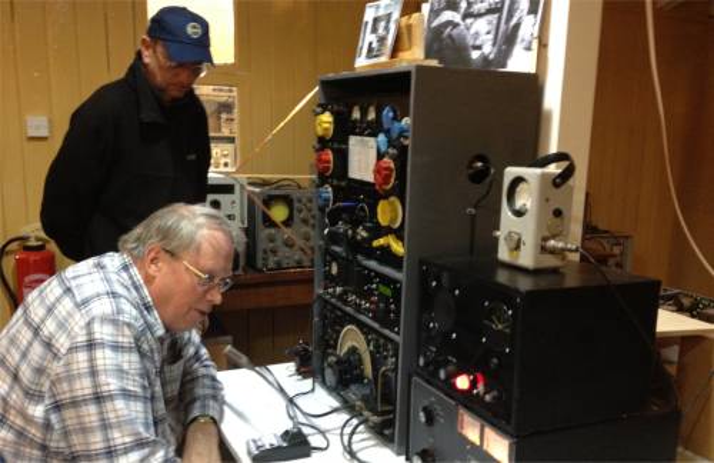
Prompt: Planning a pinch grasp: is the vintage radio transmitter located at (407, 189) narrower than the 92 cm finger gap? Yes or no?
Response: Yes.

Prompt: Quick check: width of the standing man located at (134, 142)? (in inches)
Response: 16.1

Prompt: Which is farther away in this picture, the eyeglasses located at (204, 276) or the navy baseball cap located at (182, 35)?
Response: navy baseball cap

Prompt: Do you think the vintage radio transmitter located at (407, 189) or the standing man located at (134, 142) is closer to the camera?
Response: vintage radio transmitter

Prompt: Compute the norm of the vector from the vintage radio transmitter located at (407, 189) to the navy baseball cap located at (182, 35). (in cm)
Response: 93.3

